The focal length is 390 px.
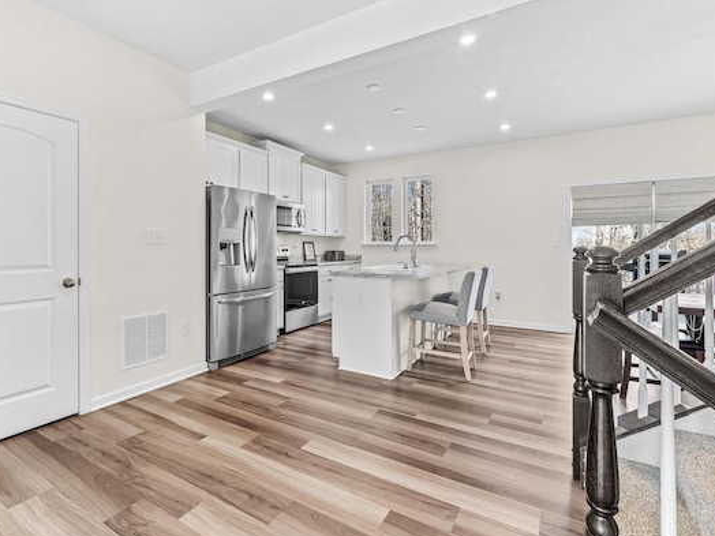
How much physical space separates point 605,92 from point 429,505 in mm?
4043

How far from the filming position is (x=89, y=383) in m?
2.65

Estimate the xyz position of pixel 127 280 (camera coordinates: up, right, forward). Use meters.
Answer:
(-0.09, -1.77, 2.89)

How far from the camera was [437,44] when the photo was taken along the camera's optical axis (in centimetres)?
241

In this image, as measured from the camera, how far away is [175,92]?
324cm

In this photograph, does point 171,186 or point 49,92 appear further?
point 171,186

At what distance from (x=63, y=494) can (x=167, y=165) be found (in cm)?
239

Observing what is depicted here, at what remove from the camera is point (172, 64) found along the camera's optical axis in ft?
10.5

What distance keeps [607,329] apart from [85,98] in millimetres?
3275

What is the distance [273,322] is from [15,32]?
306 cm

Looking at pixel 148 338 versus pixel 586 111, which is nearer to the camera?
pixel 148 338

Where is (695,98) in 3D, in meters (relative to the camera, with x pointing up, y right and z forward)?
(1.71, 3.41, 4.07)

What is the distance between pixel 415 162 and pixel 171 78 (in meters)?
3.93

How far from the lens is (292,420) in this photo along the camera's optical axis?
254cm

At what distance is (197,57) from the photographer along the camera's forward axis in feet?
10.1

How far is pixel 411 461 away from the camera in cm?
208

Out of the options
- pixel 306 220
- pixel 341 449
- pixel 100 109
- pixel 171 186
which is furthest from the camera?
pixel 306 220

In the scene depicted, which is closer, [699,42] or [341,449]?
[341,449]

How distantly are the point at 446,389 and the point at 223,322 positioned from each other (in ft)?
6.89

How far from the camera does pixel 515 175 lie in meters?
5.54

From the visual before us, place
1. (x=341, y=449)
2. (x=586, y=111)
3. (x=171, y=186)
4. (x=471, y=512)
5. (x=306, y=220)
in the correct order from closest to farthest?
(x=471, y=512)
(x=341, y=449)
(x=171, y=186)
(x=586, y=111)
(x=306, y=220)

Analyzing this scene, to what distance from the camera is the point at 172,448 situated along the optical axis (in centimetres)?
218

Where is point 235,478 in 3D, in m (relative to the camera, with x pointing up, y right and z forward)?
(-1.05, -0.61, 1.91)
